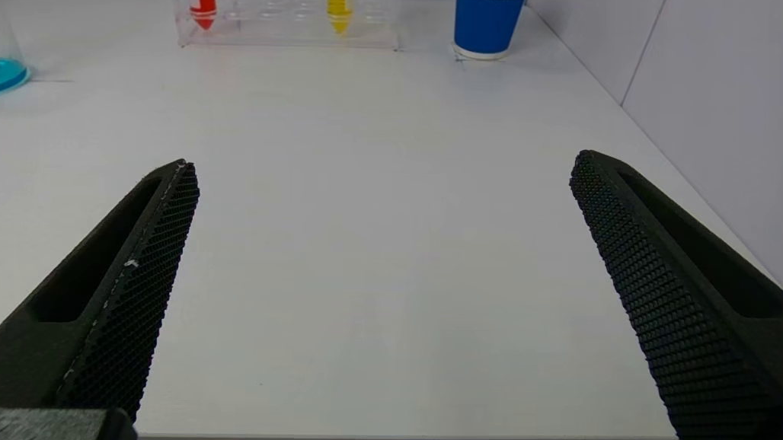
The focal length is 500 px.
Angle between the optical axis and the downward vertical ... 49°
